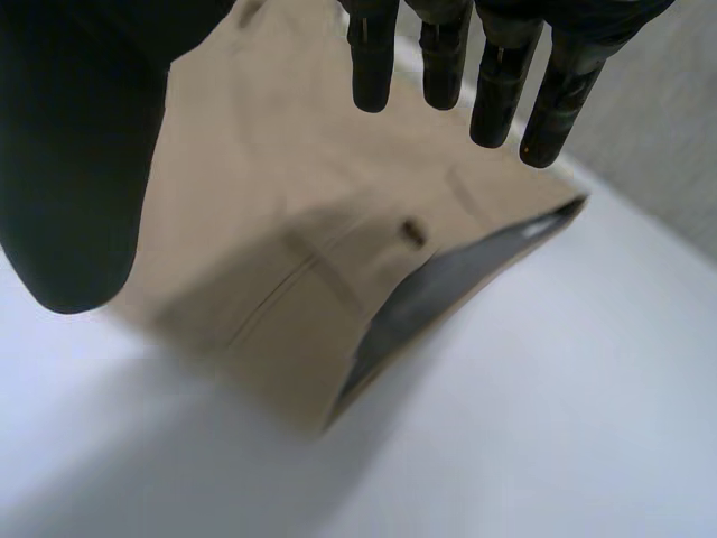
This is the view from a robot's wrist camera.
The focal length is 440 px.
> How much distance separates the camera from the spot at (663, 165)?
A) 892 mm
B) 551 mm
B
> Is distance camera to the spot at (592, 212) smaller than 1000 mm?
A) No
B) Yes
B
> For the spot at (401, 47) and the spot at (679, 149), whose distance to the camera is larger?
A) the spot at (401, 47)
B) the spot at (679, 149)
A
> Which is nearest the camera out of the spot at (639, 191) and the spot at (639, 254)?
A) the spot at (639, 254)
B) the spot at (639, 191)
A
